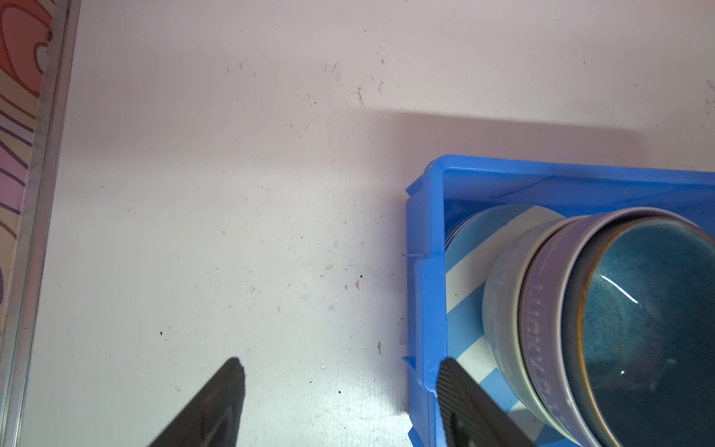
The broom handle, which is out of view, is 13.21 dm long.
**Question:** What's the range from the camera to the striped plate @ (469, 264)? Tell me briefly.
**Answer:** Maybe 0.275 meters.

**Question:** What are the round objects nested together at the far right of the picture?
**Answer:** Stacked bowls

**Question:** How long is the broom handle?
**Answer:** The broom handle is 13.21 dm long.

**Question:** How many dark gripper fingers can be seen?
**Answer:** There are two gripper fingers.

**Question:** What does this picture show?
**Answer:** A blue plastic bin holding stacked bowls and a striped plate sits on a scuffed white surface, with two dark gripper fingers at the bottom edge.

